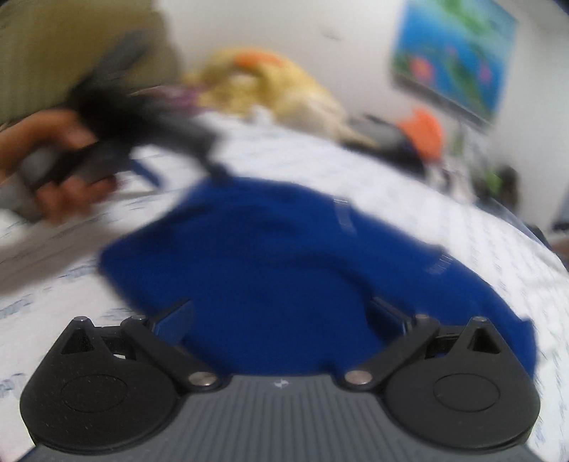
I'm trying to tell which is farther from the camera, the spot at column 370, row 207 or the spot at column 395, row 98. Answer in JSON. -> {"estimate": "spot at column 395, row 98"}
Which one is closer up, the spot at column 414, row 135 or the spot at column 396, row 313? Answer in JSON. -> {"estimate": "spot at column 396, row 313"}
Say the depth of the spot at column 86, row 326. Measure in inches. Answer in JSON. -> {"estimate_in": 2.8}
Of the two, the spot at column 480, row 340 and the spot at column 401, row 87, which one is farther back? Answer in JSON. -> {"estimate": "spot at column 401, row 87"}
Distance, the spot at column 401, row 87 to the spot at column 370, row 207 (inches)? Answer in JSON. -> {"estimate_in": 82.7}
